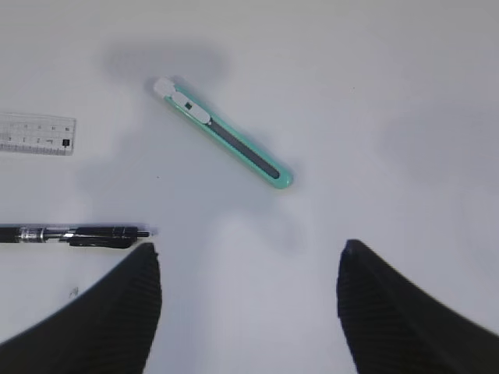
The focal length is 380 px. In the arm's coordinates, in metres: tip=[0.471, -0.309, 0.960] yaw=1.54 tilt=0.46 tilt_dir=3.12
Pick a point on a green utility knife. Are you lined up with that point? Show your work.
Green utility knife: pixel (248, 152)
Spot straight below the gripper: (243, 211)
Offset right in the image ≈ 0.004 m
Offset up in the image ≈ 0.045 m
Image right, in the arm's axes = (cos(yaw), sin(yaw)) = (cos(1.54), sin(1.54)) = (0.031, 1.000)
Image up, in the arm's axes = (-sin(yaw), cos(yaw)) = (-1.000, 0.031)
Move = offset right × image right + offset up × image up = 0.004 × (0.031, 1.000) + 0.045 × (-1.000, 0.031) = (-0.045, 0.005) m
Goal = tip + move = (0.471, -0.309) + (-0.045, 0.005) = (0.426, -0.304) m
Distance to move = √((-0.045)² + 0.005²) = 0.045 m
Lined up (within 0.02 m)? 0.045 ≥ 0.02, so no
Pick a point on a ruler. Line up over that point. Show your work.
Ruler: pixel (25, 132)
Spot straight below the gripper: (243, 211)
Offset right in the image ≈ -0.168 m
Offset up in the image ≈ 0.061 m
Image right, in the arm's axes = (cos(yaw), sin(yaw)) = (cos(1.54), sin(1.54)) = (0.031, 1.000)
Image up, in the arm's axes = (-sin(yaw), cos(yaw)) = (-1.000, 0.031)
Move = offset right × image right + offset up × image up = -0.168 × (0.031, 1.000) + 0.061 × (-1.000, 0.031) = (-0.066, -0.166) m
Goal = tip + move = (0.471, -0.309) + (-0.066, -0.166) = (0.405, -0.475) m
Distance to move = √((-0.066)² + (-0.166)²) = 0.179 m
Lined up already (within 0.02 m)? 0.179 ≥ 0.02, so no
